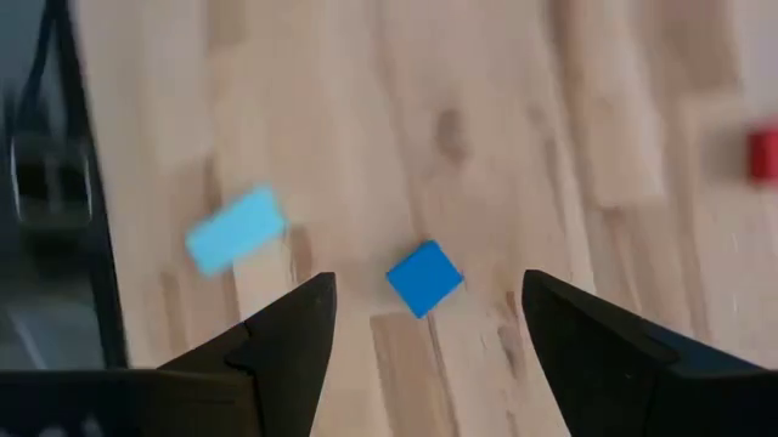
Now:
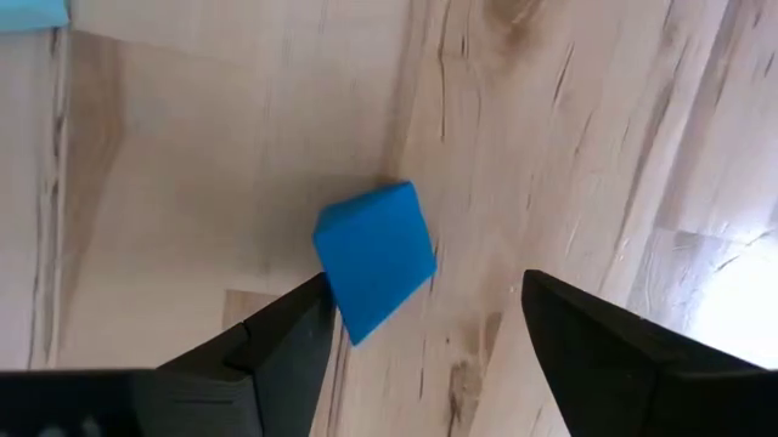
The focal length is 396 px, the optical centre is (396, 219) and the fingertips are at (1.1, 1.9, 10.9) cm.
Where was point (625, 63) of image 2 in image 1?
[518, 140]
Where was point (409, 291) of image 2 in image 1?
[448, 290]
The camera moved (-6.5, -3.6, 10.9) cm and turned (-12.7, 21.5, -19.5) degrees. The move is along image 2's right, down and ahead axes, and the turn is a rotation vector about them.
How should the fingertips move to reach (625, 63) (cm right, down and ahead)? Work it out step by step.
Match in image 1: (518, 140)
Lens distortion: small
Corrected for the turn = (518, 140) rotated by (12.7, -21.5, 19.5) degrees = (405, 73)
Shift in x = 405 - 625 = -220 px
Pixels from centre = 405 - 396 = 9 px
Depth = (focal length · move right - pixels from centre · move ahead) / shift = (396 · (-6.5) - 9 · 10.9) / (-220) = (-2574 - 98.1) / (-220) = -2672.1 / (-220) = 12.1 cm
Right of the camera = (x - centre x) · depth / focal length = (625 - 396) · 12.1 / 396 = 7.0 cm
Down from the camera = (y - centre y) · depth / focal length = (63 - 219) · 12.1 / 396 = -4.8 cm
From the fingertips = (right, down, depth) - fingertips = (7.0, -4.8, 12.1) - (1.1, 1.9, 10.9) = (5.9, -6.7, 1.2) cm
Would closing now pinch that exact spot? no
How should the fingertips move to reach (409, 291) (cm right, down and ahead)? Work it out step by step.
Match in image 1: (448, 290)
Lens distortion: small
Corrected for the turn = (448, 290) rotated by (12.7, -21.5, 19.5) degrees = (288, 191)
Shift in x = 288 - 409 = -121 px
Pixels from centre = 288 - 396 = -108 px
Depth = (focal length · move right - pixels from centre · move ahead) / shift = (396 · (-6.5) - (-108) · 10.9) / (-121) = (-2574 - (-1177.2)) / (-121) = -1396.8 / (-121) = 11.5 cm
Right of the camera = (x - centre x) · depth / focal length = (409 - 396) · 11.5 / 396 = 0.4 cm
Down from the camera = (y - centre y) · depth / focal length = (291 - 219) · 11.5 / 396 = 2.1 cm
From the fingertips = (right, down, depth) - fingertips = (0.4, 2.1, 11.5) - (1.1, 1.9, 10.9) = (-0.7, 0.2, 0.6) cm
Would closing now pinch that exact spot? yes
